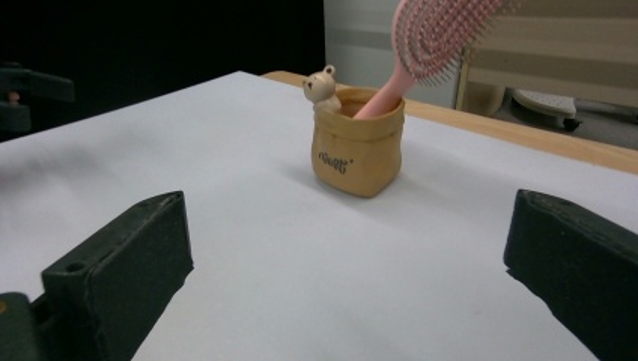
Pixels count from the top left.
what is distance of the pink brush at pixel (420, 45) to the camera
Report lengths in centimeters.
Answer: Close to 25.0 centimeters.
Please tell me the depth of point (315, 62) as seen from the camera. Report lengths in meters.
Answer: Roughly 1.706 meters from the viewpoint.
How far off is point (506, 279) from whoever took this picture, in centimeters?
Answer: That's 21.0 centimeters.
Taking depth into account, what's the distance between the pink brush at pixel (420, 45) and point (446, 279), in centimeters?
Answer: Looks like 17.2 centimeters.
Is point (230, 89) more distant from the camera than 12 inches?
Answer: Yes
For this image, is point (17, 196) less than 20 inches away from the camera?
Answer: Yes
